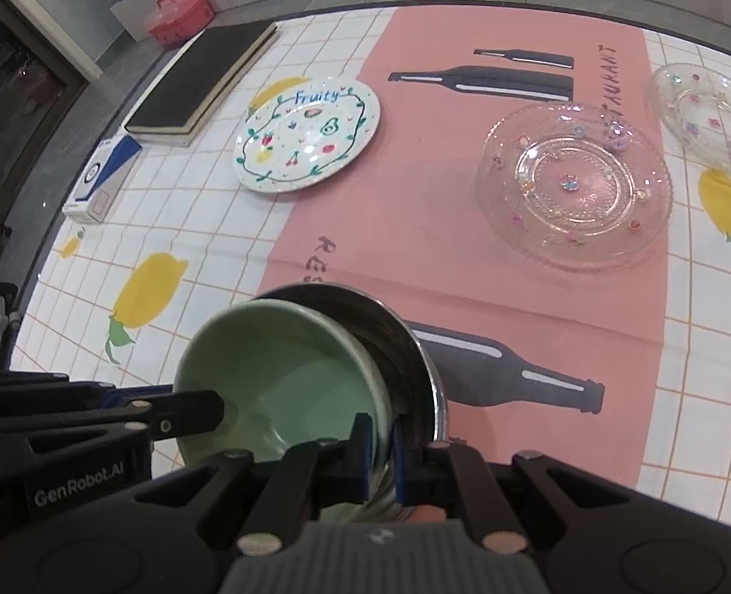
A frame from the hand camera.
Measured in 3D, the distance from the spot at (604, 341) to the spot at (517, 77) is 25.6 cm.
Measured in 3D, the distance from the spot at (152, 582) to the spot at (345, 202) is 31.2 cm.
Measured in 3D, the distance from the spot at (53, 238) to the spot at (128, 89) is 79.2 cm.
The scene depth at the spot at (152, 582) is 4.1 cm.
The camera sees the spot at (128, 89) at a depth of 154.5 cm.
